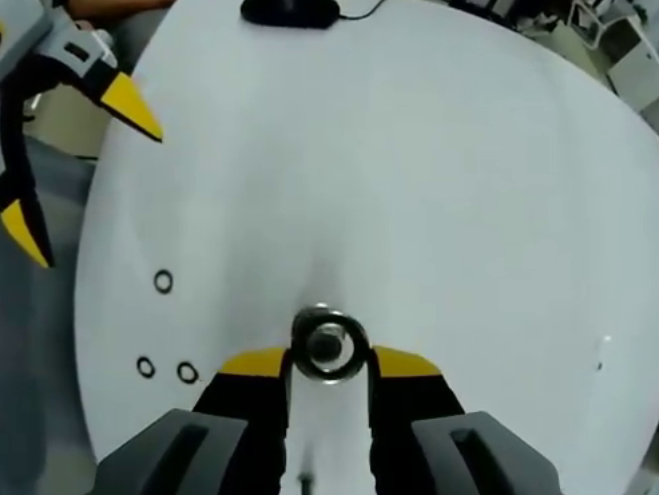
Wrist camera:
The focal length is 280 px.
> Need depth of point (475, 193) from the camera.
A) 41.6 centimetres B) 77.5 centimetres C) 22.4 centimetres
C
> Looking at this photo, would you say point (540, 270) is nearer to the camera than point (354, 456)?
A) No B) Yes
A
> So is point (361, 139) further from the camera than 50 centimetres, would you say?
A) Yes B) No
B
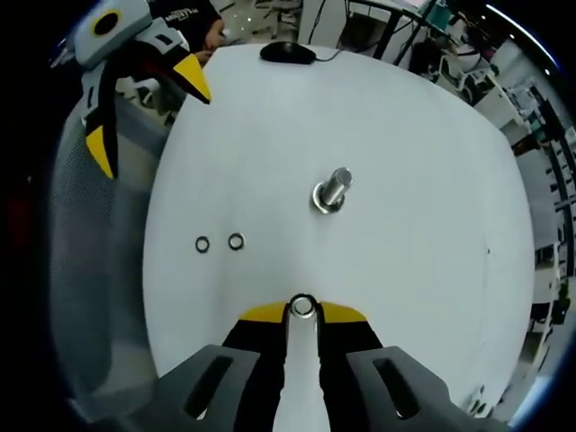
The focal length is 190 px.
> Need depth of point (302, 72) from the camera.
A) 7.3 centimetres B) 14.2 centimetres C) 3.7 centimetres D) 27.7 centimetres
D
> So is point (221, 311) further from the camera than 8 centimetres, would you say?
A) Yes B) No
A
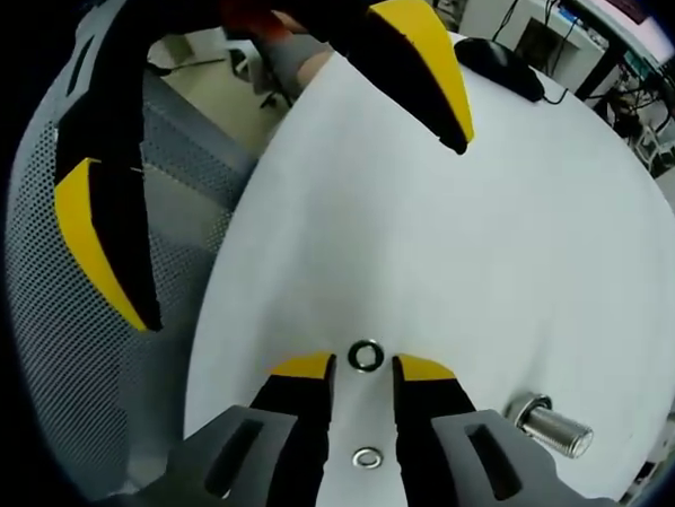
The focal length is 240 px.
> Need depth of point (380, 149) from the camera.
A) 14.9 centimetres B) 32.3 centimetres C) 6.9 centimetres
A
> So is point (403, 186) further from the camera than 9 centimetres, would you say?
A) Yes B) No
A
